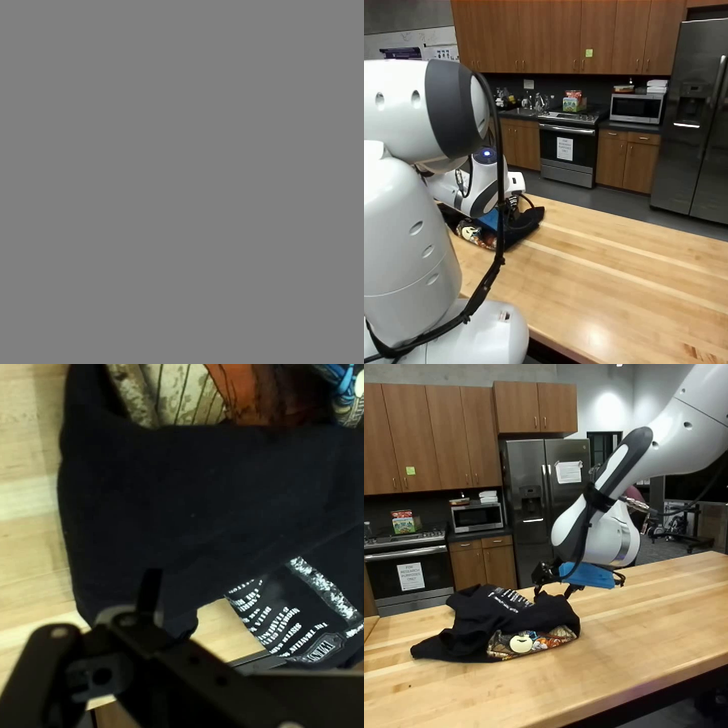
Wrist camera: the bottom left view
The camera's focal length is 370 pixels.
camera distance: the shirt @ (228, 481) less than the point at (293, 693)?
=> no
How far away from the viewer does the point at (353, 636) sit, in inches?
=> Depth: 12.7 in.
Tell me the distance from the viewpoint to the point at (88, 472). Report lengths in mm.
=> About 175 mm.
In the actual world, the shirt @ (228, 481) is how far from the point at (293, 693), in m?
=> 0.116 m or so.
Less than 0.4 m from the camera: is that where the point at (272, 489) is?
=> yes
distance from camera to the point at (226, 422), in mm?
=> Around 204 mm.
